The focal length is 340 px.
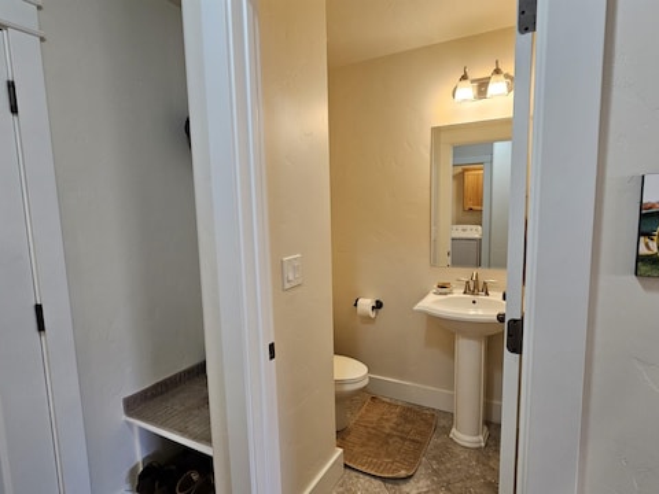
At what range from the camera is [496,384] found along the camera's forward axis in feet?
6.86

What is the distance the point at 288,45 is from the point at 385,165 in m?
1.19

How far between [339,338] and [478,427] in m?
1.09

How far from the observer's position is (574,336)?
64 centimetres

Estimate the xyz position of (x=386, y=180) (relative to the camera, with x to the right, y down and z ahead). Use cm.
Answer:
(39, -45, 229)

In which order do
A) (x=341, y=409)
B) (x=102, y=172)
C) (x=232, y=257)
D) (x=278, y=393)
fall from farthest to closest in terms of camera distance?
(x=341, y=409) > (x=102, y=172) > (x=278, y=393) > (x=232, y=257)

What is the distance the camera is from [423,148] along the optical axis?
2164 mm

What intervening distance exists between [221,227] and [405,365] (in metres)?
1.84

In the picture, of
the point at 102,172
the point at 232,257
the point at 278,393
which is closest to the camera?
the point at 232,257

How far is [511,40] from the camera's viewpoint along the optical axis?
1844mm

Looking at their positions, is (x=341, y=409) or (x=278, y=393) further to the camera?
(x=341, y=409)

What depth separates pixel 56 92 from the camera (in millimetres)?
1306

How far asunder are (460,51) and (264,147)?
62.9 inches

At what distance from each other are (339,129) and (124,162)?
1395mm

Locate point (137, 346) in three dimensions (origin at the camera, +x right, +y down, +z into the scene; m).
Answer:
(-0.88, 0.46, 1.59)

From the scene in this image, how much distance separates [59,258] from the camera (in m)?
1.32

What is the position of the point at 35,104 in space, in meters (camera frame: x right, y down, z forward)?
(-1.04, -0.50, 1.24)

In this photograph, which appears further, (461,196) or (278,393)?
(461,196)

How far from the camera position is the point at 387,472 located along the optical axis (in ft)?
5.73

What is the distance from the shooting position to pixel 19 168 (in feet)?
3.99

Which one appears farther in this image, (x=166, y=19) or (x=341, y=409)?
(x=341, y=409)

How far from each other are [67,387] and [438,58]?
8.19ft

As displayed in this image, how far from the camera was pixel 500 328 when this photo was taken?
1756 millimetres
